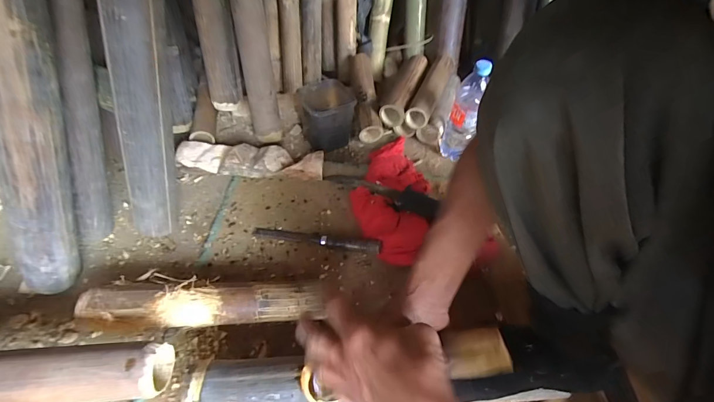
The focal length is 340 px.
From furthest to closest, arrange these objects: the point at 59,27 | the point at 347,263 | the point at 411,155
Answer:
the point at 411,155, the point at 347,263, the point at 59,27

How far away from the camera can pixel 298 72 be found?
0.927m

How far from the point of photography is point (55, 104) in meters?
0.403

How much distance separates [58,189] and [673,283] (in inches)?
25.55

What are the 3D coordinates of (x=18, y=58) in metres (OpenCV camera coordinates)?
(-0.341, -0.144, 0.343)

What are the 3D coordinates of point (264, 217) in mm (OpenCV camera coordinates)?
(-182, 32, 667)

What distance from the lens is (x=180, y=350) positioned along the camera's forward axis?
506 millimetres

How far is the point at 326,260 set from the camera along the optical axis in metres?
0.617

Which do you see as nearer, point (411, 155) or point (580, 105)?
point (580, 105)

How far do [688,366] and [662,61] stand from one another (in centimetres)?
24.6

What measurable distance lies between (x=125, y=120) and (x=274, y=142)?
1.095ft

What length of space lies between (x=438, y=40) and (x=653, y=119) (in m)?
0.877

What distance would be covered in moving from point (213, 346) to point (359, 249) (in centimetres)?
28.0

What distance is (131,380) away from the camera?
0.394 meters

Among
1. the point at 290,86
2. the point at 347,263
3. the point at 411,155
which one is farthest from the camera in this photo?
the point at 290,86

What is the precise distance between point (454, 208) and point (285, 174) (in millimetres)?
416

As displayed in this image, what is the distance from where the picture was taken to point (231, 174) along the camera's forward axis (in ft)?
2.329

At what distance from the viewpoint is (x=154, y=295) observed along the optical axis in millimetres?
497

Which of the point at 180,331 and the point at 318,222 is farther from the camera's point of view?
the point at 318,222

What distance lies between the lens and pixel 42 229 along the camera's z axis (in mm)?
466

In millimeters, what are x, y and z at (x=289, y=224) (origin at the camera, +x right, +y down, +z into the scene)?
(-130, 46, 660)

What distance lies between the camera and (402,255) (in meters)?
0.615

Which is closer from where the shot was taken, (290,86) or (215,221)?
(215,221)
